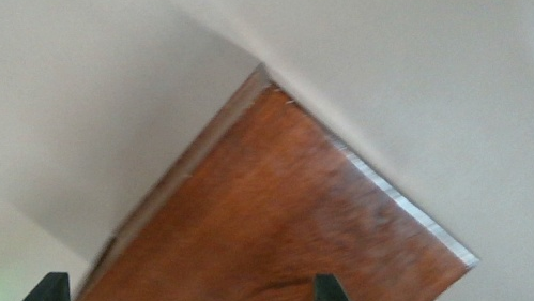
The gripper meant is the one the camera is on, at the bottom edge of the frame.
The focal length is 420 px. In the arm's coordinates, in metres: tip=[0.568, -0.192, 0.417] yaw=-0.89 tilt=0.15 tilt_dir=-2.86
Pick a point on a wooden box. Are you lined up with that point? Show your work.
Wooden box: at (300, 252)
Going straight down, the gripper lands at: (219, 154)
Gap right in the picture ≈ 0.074 m
Gap up in the picture ≈ -0.096 m
Picture right, in the arm's axes = (cos(yaw), sin(yaw)) = (cos(-0.89), sin(-0.89)) = (0.629, -0.777)
Picture up, in the arm's axes = (-sin(yaw), cos(yaw)) = (0.777, 0.629)
Move = gap right × picture right + gap up × picture up = 0.074 × (0.629, -0.777) + (-0.096) × (0.777, 0.629) = (-0.028, -0.118) m
Target = tip + move = (0.568, -0.192) + (-0.028, -0.118) = (0.540, -0.310) m
Length of the move = √((-0.028)² + (-0.118)²) = 0.121 m
Lined up (within 0.02 m)? 0.121 ≥ 0.02, so no
